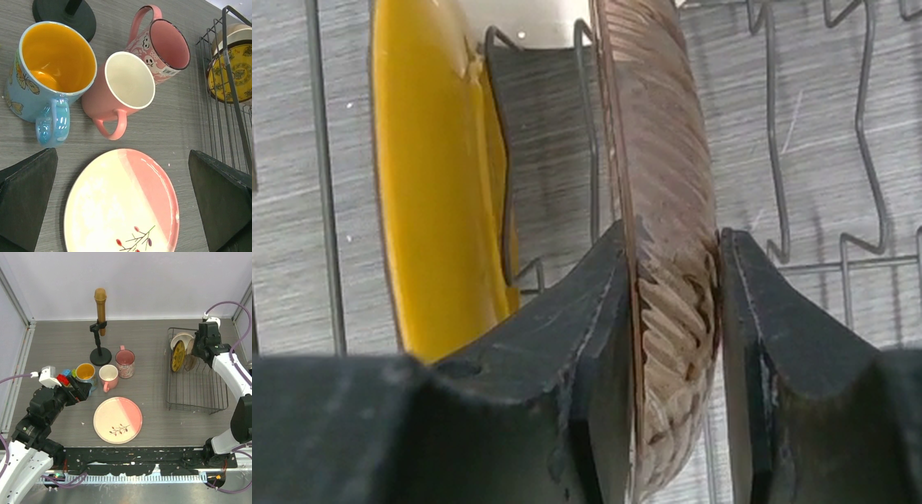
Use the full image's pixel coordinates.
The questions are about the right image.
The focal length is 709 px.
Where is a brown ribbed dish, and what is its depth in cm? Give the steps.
Pixel: (649, 59)
Endpoints: (614, 209), (713, 200)
Span in pixels = √((713 − 614)² + (209 − 200)²) = 99 px
Actual span ≈ 1.9 cm
Distance = focal length × actual span ÷ span in pixels = 709 × 1.9 ÷ 99 = 13.6 cm
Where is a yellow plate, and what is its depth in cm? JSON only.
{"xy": [424, 175], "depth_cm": 15.0}
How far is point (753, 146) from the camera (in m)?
0.302
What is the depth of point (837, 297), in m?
0.302
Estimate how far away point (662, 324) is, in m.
0.121
